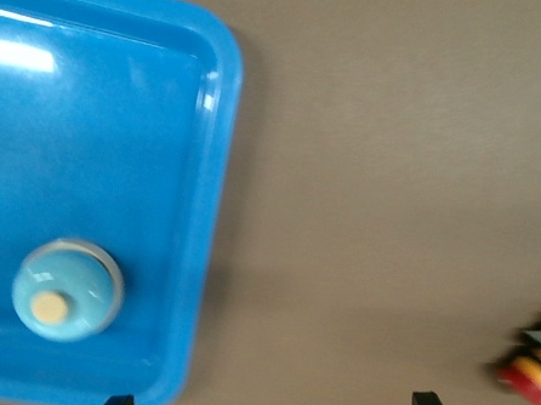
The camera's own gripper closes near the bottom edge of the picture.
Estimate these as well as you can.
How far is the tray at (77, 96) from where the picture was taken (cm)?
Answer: 29.3 cm
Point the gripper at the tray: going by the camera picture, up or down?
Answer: up
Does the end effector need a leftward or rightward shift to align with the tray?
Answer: left
